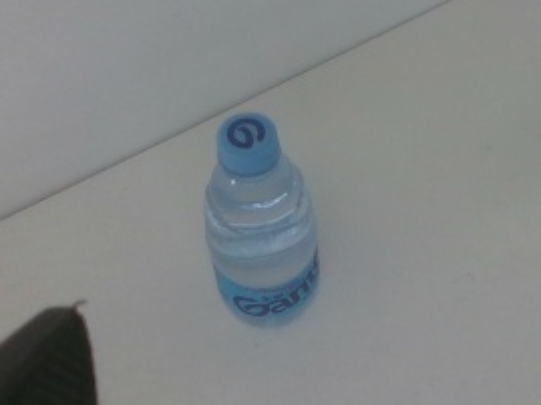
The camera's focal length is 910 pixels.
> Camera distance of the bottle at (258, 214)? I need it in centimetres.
About 48.7 centimetres
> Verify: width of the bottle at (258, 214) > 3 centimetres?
Yes
